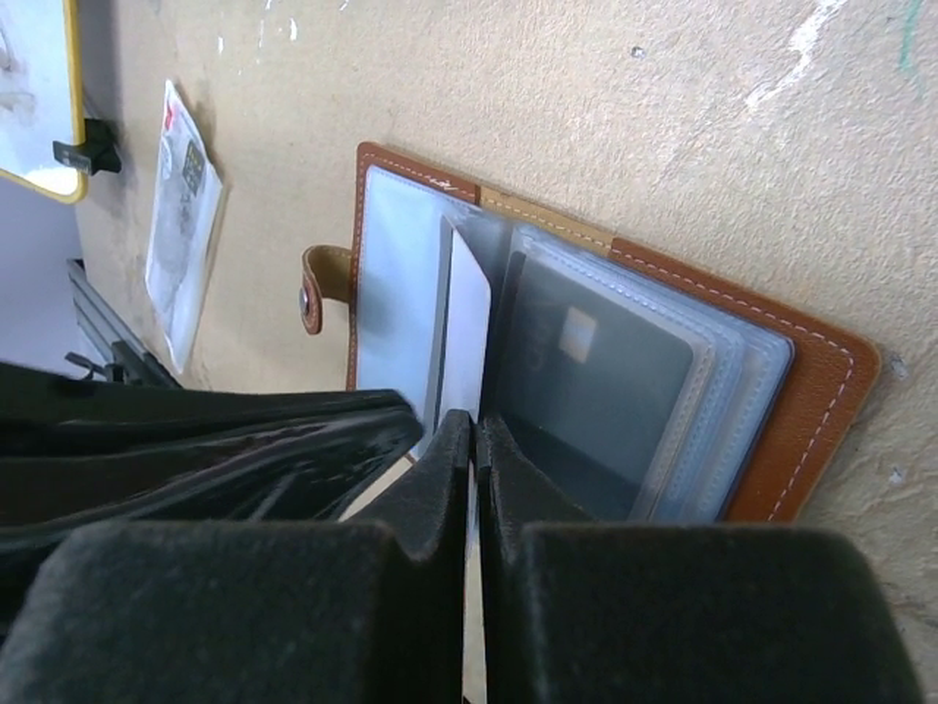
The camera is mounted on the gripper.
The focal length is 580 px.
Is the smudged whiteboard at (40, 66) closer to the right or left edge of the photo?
left
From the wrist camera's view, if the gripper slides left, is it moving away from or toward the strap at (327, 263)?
toward
